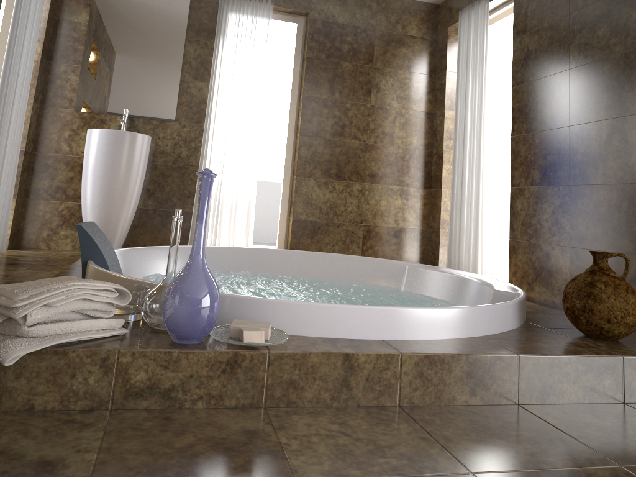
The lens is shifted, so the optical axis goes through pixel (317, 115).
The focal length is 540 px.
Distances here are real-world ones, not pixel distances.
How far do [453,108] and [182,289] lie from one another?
3949 millimetres

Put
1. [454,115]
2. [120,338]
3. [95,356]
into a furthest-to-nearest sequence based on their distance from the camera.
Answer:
[454,115] → [120,338] → [95,356]

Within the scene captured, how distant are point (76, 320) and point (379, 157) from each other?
12.4ft

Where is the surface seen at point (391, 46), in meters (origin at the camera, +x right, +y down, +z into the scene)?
(0.69, -0.64, 5.01)

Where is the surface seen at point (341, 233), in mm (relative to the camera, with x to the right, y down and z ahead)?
(206, 1023, 4622)

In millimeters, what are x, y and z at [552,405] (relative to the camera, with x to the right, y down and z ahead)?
(613, 760, 1404)

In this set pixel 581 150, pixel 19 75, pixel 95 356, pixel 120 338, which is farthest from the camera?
pixel 19 75

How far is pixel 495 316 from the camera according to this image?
166 cm

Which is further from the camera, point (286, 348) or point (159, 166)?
point (159, 166)

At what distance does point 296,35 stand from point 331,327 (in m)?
3.70

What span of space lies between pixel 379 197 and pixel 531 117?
1617 millimetres

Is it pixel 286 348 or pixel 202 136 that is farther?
pixel 202 136

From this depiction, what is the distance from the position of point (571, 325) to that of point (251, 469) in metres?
1.40

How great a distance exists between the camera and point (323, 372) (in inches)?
50.3

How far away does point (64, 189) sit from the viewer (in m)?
4.11

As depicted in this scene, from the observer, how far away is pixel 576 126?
319cm

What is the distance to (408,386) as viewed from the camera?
1.33 m

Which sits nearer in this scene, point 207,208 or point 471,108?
point 207,208

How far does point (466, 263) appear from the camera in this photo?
13.4 ft

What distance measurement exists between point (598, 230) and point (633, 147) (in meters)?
0.50

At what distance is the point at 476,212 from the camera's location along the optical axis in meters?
4.02

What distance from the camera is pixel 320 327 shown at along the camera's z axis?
4.69ft

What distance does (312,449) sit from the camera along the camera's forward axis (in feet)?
3.41
